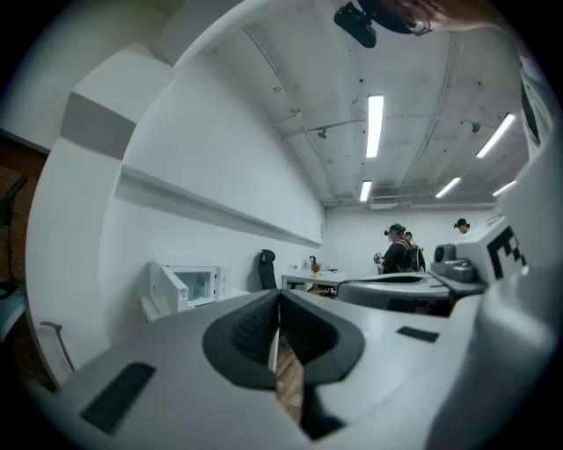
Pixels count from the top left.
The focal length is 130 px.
Query: How far is the microwave located at [190, 286] from where the picture was taken in centimeters?
Result: 64 cm.
Query: Which is nearer in depth, the point at [298, 142] or the point at [306, 189]?
Result: Should be the point at [298, 142].
Query: Compute the depth of the point at [384, 176] in camera coordinates. In centimeters, please.
Result: Looks like 290 cm.
Query: How far from the camera would you say the point at [386, 191] is in centimeters?
Result: About 352 cm.
Query: Where along the depth axis is the point at [274, 138], counting from the camera in centimeters?
Result: Close to 175 cm.
Query: What is the depth value of the point at [330, 208] in centimeters?
Result: About 499 cm from the camera.
Query: Please tell me the depth of the point at [376, 164] as seen from the camera. In centimeters, please.
Result: 256 cm, roughly.
